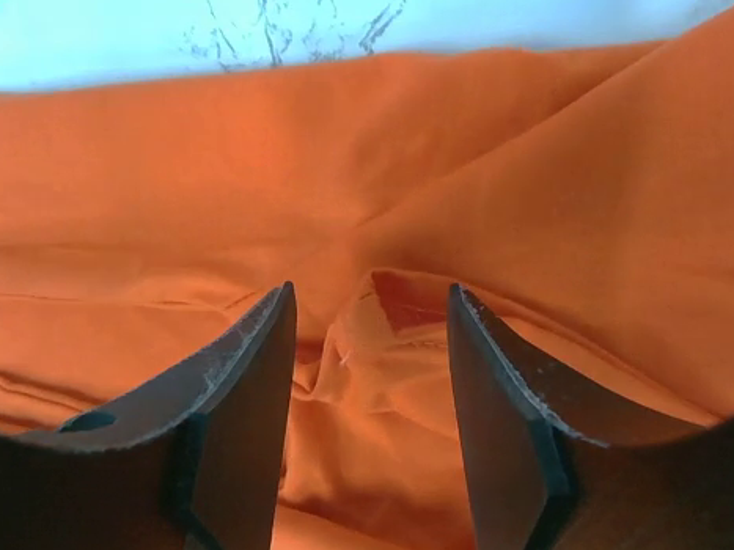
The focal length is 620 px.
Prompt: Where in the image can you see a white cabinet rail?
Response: I can't answer that: there isn't a white cabinet rail in the photo.

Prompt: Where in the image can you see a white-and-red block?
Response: I don't see the white-and-red block anywhere in the frame.

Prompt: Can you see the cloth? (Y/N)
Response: Y

